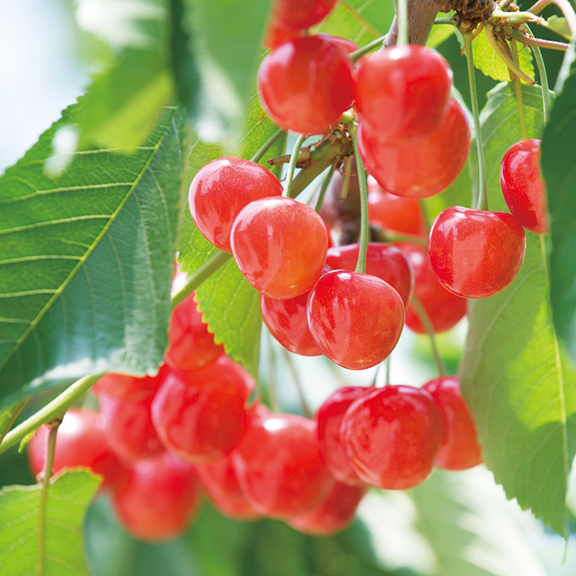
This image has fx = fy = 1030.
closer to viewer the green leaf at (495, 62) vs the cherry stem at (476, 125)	cherry stem
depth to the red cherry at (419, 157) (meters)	0.202
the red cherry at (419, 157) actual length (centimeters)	2.1
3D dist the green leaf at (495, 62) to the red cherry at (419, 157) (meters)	0.085
